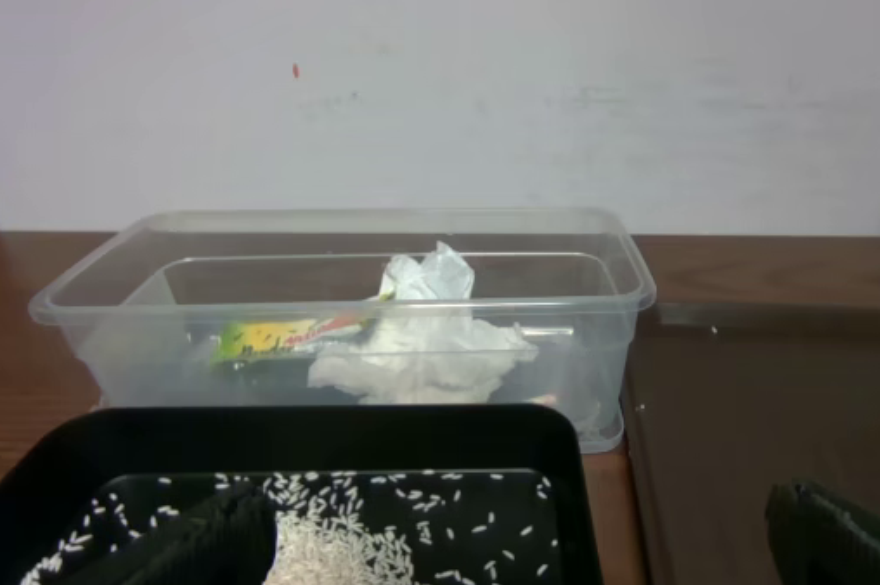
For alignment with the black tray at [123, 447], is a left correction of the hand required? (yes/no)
Yes
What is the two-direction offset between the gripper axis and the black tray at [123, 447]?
0.217 m to the left; 0.130 m down
